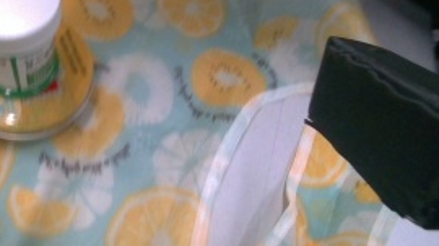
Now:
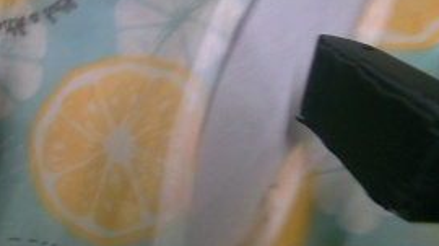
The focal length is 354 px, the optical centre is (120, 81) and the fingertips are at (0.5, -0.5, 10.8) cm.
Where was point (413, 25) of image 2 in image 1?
[320, 171]
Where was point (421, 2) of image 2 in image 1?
[324, 157]
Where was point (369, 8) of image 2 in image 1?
[296, 161]
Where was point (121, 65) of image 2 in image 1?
[158, 192]
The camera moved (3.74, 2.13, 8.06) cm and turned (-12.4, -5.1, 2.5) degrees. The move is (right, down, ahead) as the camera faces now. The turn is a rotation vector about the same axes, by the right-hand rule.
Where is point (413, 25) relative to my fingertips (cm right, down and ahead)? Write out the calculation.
Match in image 1: (320, 171)
Lens distortion: small
Corrected for the turn = (320, 171) rotated by (12.4, 5.1, -2.5) degrees = (359, 86)
Disparity in y = 86 - 25 = 61 px
Pixels from centre = 86 - 81 = 5 px
Depth = (focal length * move down - pixels from centre * move ahead) / disparity = (354 * 2.13 - 5 * 8.06) / 61 = (754.02 - 40.3) / 61 = 713.72 / 61 = 11.7 cm
Right of the camera = (x - centre x) * depth / focal length = (413 - 120) * 11.7 / 354 = 9.7 cm
Down from the camera = (y - centre y) * depth / focal length = (25 - 81) * 11.7 / 354 = -1.9 cm
From the fingertips = (right, down, depth) - fingertips = (9.7, -1.9, 11.7) - (0.5, -0.5, 10.8) = (9.2, -1.4, 0.9) cm
Between the fingers? no
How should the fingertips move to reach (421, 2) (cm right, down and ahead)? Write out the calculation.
Match in image 1: (324, 157)
Lens distortion: small
Corrected for the turn = (324, 157) rotated by (12.4, 5.1, -2.5) degrees = (365, 71)
Disparity in y = 71 - 2 = 69 px
Pixels from centre = 71 - 81 = -10 px
Depth = (focal length * move down - pixels from centre * move ahead) / disparity = (354 * 2.13 - (-10) * 8.06) / 69 = (754.02 - (-80.6)) / 69 = 834.62 / 69 = 12.1 cm
Right of the camera = (x - centre x) * depth / focal length = (421 - 120) * 12.1 / 354 = 10.3 cm
Down from the camera = (y - centre y) * depth / focal length = (2 - 81) * 12.1 / 354 = -2.7 cm
From the fingertips = (right, down, depth) - fingertips = (10.3, -2.7, 12.1) - (0.5, -0.5, 10.8) = (9.8, -2.2, 1.3) cm
Between the fingers? no
